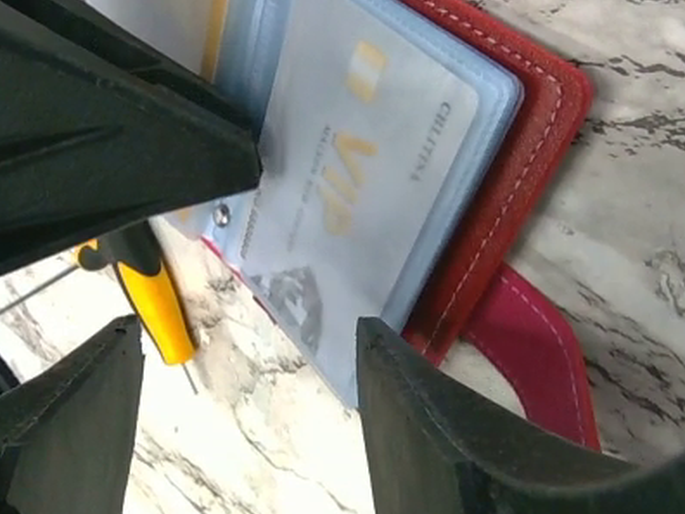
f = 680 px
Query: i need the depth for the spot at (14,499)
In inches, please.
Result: 2.9in, roughly.
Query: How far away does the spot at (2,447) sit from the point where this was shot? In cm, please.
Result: About 7.6cm from the camera.
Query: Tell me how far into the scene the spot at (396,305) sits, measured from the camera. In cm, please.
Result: Depth: 15.4cm.
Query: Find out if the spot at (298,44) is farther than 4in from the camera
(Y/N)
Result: Y.
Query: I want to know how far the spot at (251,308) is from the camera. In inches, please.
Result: Estimated at 8.4in.
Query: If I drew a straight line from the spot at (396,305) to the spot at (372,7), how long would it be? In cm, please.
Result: Roughly 6.3cm in a straight line.
